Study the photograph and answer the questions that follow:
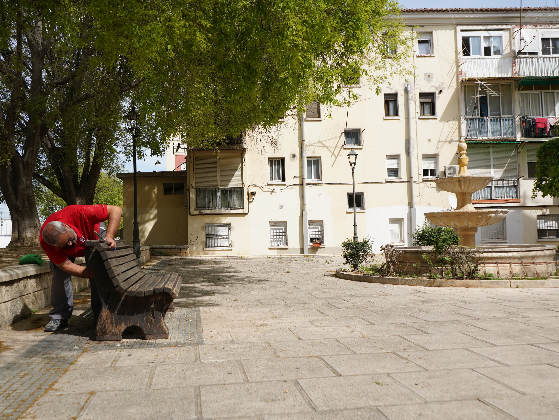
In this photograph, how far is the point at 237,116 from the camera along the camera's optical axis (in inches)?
466

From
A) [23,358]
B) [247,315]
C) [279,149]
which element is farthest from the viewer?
[279,149]

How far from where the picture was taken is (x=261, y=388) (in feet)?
11.5

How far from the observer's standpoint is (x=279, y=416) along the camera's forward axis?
297cm

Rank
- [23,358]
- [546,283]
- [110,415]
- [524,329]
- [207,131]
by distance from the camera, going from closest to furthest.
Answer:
[110,415] < [23,358] < [524,329] < [546,283] < [207,131]

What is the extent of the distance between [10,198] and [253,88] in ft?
42.7

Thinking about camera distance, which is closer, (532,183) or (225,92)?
(225,92)

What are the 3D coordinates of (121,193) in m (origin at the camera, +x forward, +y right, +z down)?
(46.19, -15.80, -1.66)

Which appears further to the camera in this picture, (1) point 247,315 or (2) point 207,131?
(2) point 207,131

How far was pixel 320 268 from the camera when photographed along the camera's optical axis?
16.7 meters

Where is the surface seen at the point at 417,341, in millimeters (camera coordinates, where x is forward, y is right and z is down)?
(4925, 1470, 1398)

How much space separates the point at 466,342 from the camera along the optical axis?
4812mm

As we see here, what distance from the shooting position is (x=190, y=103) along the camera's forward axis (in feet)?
32.4

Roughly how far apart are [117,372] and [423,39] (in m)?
28.3

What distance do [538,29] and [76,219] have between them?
29.9 meters

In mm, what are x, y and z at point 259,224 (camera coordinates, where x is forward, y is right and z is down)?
(26938, -1194, 867)

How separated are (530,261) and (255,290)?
20.9ft

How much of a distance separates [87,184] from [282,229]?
37.4 feet

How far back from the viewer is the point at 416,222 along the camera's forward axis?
2679cm

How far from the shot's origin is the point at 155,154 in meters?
15.4

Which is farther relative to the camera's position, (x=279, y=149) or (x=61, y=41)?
(x=279, y=149)

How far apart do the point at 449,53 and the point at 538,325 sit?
83.1ft

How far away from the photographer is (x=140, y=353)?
453cm
